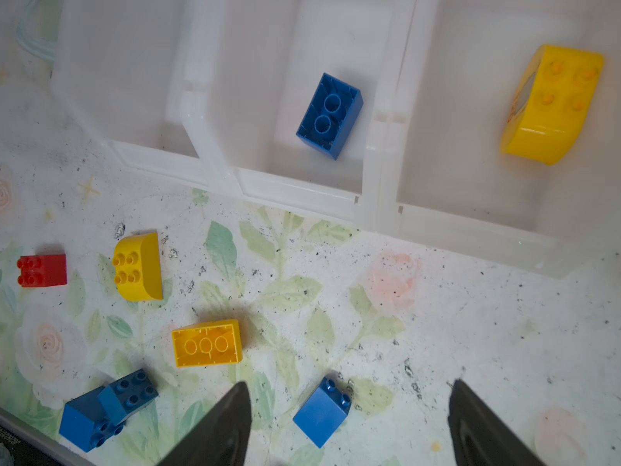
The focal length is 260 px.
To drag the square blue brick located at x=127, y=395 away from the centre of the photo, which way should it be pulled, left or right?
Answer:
Left
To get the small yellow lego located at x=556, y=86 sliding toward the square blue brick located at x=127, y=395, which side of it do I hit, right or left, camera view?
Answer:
Right
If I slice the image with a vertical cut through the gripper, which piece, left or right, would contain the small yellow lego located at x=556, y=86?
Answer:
Right
